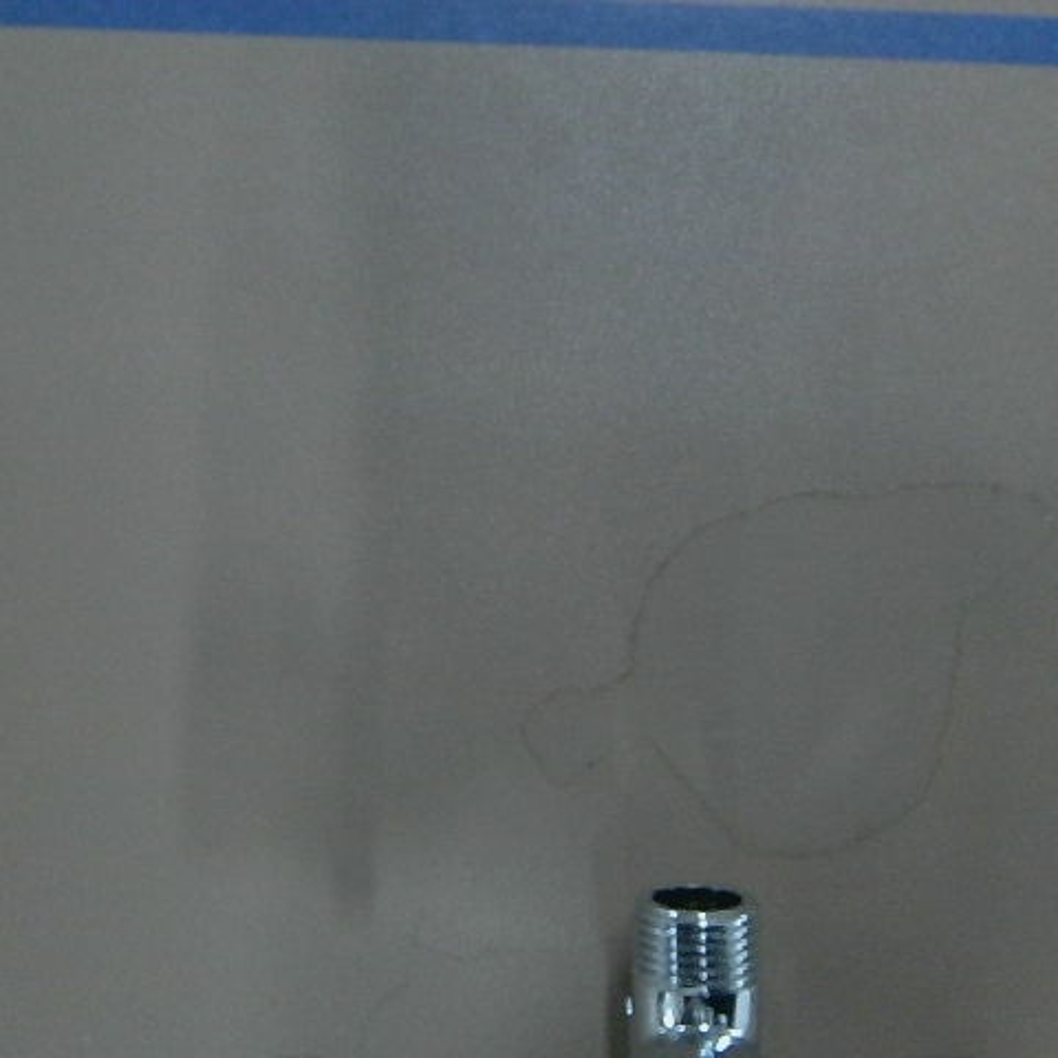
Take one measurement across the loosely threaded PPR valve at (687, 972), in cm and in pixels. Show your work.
True size ≈ 1.9 cm
Endpoints: (633, 972), (752, 972)
Size in the image = 752 − 633 = 119 px
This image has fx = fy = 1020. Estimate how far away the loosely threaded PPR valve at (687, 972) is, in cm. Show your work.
Depth = focal length × true size / size in the image = 1020 × 1.9 / 119 = 16.3 cm
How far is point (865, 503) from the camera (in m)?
0.188
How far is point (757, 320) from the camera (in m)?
0.191
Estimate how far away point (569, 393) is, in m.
0.191
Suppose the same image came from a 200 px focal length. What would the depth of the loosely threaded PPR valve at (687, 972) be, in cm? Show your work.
Depth = focal length × true size / size in the image = 200 × 1.9 / 119 = 3.2 cm
